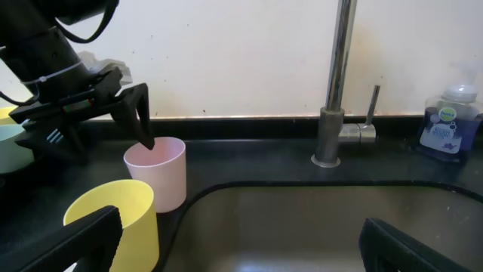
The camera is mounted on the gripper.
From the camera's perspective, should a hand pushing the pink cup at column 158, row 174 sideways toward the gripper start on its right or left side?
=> Left
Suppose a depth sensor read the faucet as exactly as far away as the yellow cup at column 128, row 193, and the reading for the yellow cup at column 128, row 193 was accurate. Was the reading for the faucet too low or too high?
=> Too low
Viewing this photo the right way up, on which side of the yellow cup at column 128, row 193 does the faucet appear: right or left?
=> Right
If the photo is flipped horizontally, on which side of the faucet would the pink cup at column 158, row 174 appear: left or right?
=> Right
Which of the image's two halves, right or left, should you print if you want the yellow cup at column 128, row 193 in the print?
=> Left
